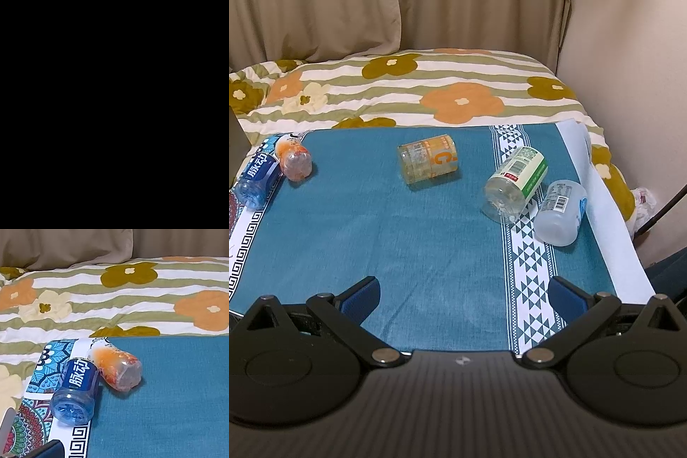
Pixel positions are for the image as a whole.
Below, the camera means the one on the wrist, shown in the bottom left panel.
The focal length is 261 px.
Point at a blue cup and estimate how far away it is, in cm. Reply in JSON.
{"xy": [75, 392], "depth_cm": 34.5}
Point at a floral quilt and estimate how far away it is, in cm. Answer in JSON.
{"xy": [118, 298], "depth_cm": 100.4}
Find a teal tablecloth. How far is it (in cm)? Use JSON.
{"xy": [170, 419], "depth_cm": 37.9}
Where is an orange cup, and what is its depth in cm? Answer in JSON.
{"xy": [120, 367], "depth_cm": 38.6}
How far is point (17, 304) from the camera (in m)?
1.053
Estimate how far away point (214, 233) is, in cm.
132.7
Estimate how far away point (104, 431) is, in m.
0.368
